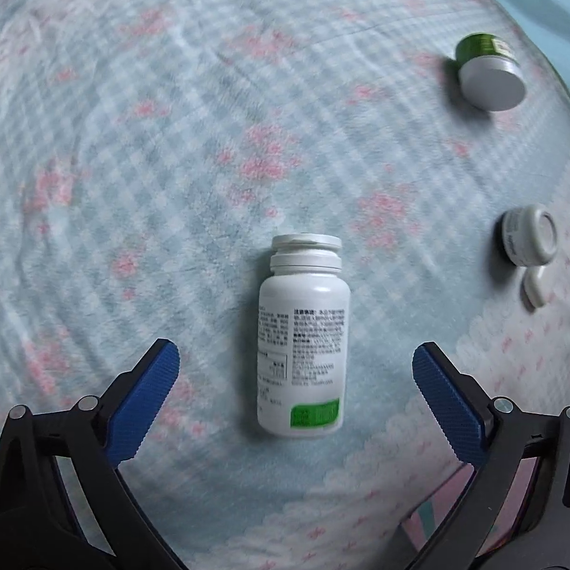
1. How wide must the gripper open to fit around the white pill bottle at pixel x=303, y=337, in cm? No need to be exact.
about 5 cm
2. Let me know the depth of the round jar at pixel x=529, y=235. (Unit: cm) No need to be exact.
about 18 cm
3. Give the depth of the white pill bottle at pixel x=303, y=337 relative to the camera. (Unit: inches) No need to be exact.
about 5 in
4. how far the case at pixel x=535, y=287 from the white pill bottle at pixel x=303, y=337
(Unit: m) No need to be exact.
about 0.24 m
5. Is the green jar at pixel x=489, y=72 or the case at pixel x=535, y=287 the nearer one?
the green jar
